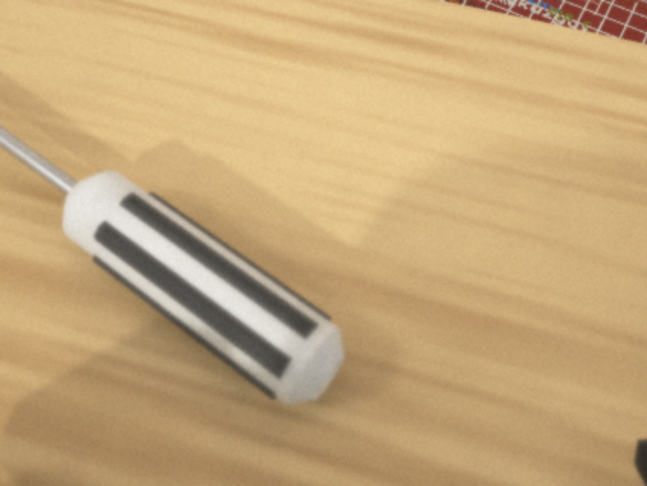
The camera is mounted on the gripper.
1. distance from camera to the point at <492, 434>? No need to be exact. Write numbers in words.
Ten centimetres
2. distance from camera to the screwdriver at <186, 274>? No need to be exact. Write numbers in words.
Ten centimetres
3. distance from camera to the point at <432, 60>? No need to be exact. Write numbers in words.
Fourteen centimetres
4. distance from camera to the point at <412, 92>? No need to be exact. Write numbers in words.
Thirteen centimetres
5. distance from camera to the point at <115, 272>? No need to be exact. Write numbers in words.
Ten centimetres
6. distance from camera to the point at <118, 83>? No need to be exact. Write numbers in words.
Thirteen centimetres
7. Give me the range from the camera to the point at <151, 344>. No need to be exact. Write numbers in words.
Eleven centimetres
